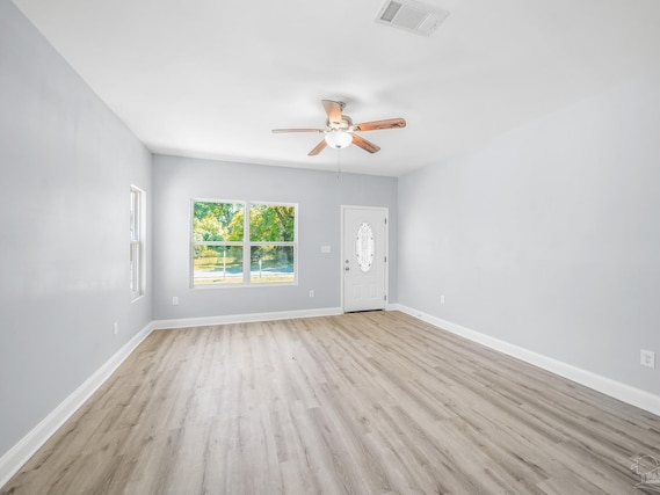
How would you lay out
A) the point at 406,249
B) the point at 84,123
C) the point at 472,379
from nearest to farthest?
the point at 84,123
the point at 472,379
the point at 406,249

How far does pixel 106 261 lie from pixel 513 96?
4.22 m

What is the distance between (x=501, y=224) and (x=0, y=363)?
181 inches

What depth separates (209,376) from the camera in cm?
288

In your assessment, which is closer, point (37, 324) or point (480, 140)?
point (37, 324)

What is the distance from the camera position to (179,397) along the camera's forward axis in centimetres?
247

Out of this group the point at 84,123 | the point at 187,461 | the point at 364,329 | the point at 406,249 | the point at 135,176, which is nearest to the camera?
the point at 187,461

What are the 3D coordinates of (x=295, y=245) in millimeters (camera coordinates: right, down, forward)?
(-639, -41, 5215)

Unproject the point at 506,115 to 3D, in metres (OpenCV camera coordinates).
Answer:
(1.87, -1.41, 3.11)

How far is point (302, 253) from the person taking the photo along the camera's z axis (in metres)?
5.22

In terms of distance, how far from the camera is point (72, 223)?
2.24 m

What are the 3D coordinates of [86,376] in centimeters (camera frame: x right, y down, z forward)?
(-210, 111, 244)

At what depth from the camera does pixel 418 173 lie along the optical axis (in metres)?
5.33

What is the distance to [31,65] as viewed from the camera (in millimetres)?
1787

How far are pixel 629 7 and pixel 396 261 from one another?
178 inches

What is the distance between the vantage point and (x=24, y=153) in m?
1.72

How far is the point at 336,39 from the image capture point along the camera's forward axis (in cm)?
195

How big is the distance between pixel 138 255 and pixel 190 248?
2.46 ft

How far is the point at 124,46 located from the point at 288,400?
294 centimetres

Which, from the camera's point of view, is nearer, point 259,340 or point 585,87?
point 585,87

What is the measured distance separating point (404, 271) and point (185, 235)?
398 centimetres

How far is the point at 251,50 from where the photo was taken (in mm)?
2054

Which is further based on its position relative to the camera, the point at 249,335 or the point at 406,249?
the point at 406,249
